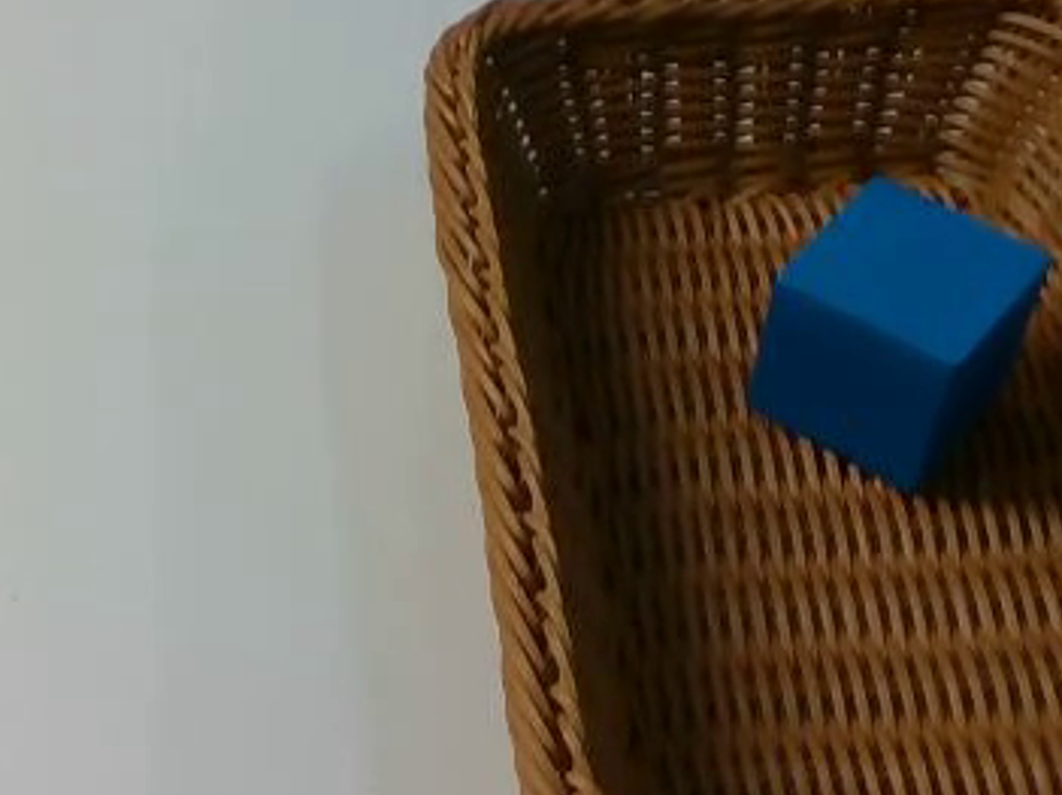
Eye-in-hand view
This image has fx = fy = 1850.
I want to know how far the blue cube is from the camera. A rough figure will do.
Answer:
458 millimetres from the camera.
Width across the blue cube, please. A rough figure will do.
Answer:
My estimate is 66 millimetres.
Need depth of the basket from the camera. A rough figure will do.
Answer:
The depth is 439 millimetres.
